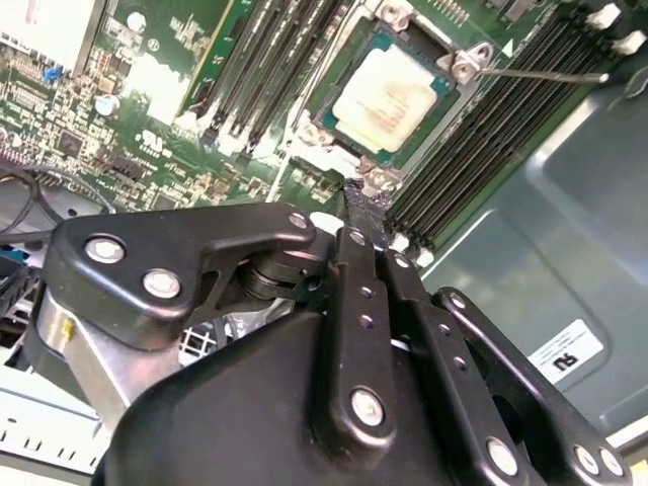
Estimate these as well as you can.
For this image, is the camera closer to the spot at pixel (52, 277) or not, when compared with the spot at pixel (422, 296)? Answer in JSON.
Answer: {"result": true}
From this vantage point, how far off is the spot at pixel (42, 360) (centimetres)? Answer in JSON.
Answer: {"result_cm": 7.9}
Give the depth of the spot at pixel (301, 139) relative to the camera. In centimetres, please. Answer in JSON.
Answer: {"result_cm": 21.5}
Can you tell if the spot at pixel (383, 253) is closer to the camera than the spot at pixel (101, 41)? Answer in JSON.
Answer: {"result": true}
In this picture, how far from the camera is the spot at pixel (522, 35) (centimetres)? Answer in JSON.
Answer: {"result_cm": 19.7}
